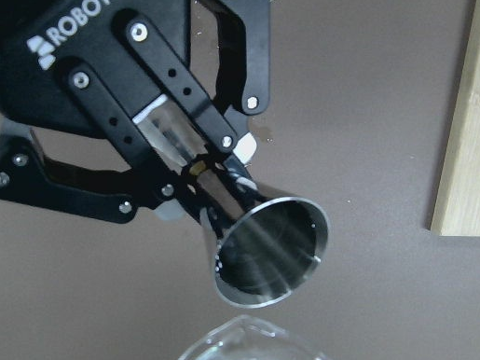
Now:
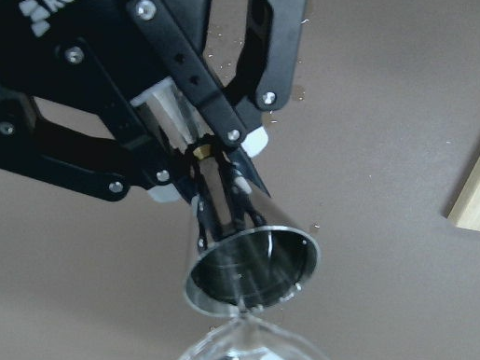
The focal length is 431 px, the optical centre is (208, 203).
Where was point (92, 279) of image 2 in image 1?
[94, 358]
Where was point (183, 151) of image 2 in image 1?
[179, 173]
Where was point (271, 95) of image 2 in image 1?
[254, 100]
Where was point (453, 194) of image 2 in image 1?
[429, 205]
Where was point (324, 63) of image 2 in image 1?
[285, 104]
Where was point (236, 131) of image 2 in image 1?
[228, 138]
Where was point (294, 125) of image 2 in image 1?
[269, 164]
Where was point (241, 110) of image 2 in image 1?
[230, 118]
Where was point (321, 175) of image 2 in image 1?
hidden
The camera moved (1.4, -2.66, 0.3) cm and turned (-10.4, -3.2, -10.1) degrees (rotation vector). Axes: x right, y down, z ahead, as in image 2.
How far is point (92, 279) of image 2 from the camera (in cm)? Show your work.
Match in image 1: (94, 358)
Lens distortion: small
Corrected for the turn = (94, 358) rotated by (10.4, 3.2, 10.1) degrees = (106, 254)
Parallax in y = 254 - 279 = -25 px
Pixels from centre = 254 - 203 = 51 px
Depth = (focal length * move down - pixels from centre * move ahead) / parallax = (431 * (-2.66) - 51 * 0.3) / (-25) = (-1146.46 - 15.3) / (-25) = -1161.76 / (-25) = 46.5 cm
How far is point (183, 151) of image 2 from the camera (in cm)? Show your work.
Match in image 1: (179, 173)
Lens distortion: small
Corrected for the turn = (179, 173) rotated by (10.4, 3.2, 10.1) degrees = (215, 90)
Parallax in y = 90 - 151 = -61 px
Pixels from centre = 90 - 203 = -113 px
Depth = (focal length * move down - pixels from centre * move ahead) / parallax = (431 * (-2.66) - (-113) * 0.3) / (-61) = (-1146.46 - (-33.9)) / (-61) = -1112.56 / (-61) = 18.2 cm
